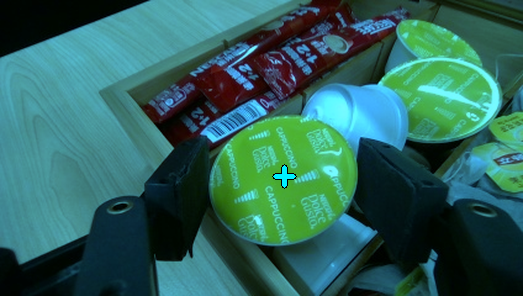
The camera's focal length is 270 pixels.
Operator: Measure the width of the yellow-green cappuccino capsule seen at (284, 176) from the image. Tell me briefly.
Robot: About 1.7 inches.
